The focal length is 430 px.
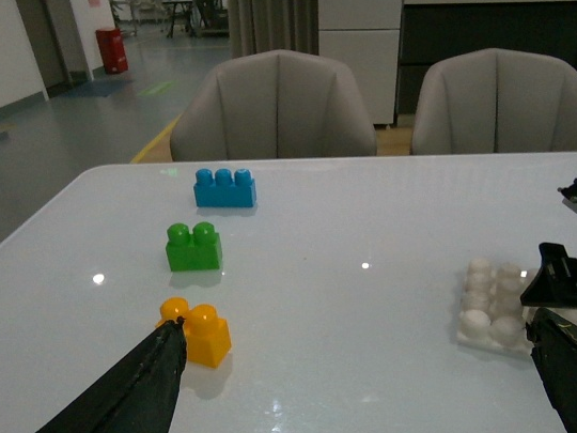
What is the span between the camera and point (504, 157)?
2.847ft

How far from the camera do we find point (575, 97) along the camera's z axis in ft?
3.064

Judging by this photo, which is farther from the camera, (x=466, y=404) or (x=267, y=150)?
(x=267, y=150)

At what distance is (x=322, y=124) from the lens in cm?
98.1

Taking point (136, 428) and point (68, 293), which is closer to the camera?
point (136, 428)

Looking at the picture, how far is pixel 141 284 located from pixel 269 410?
0.252 metres

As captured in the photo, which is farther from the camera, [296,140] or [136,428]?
[296,140]

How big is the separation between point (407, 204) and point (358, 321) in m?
0.300

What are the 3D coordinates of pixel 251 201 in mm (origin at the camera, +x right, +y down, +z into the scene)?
(-59, -24, 701)

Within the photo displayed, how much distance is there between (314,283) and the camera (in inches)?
20.64

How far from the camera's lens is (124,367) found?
0.268ft

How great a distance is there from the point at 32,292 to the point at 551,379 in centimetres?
59.1

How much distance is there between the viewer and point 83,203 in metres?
0.757

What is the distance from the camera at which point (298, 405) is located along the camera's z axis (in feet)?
1.222

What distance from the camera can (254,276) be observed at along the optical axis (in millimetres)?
543

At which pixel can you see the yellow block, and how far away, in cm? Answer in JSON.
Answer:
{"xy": [196, 330], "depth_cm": 40.2}

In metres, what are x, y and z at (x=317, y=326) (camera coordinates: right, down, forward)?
(0.032, 0.119, 0.458)

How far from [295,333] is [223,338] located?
0.078 meters
